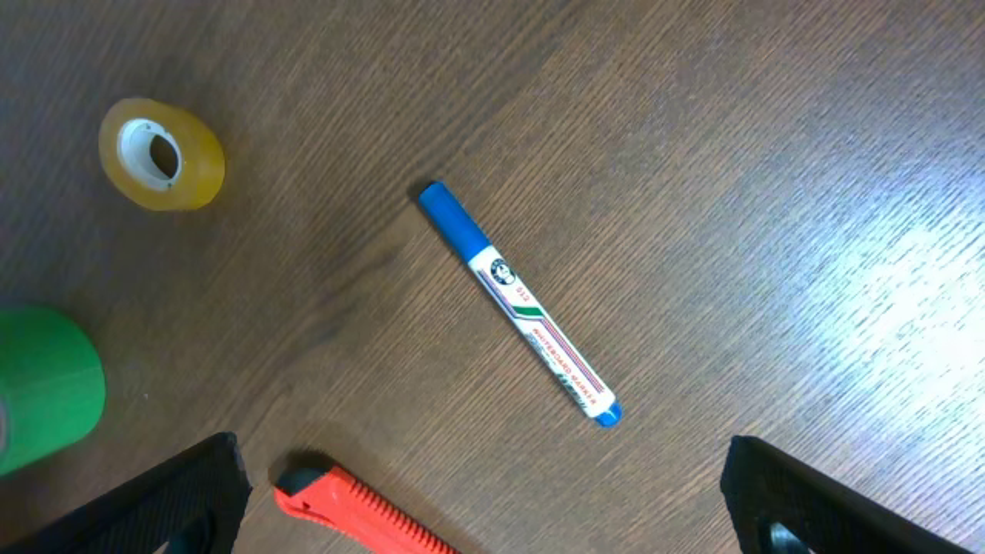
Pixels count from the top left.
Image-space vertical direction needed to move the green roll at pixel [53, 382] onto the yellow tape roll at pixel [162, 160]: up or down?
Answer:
up
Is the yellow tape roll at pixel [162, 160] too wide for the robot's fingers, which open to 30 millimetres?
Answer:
yes
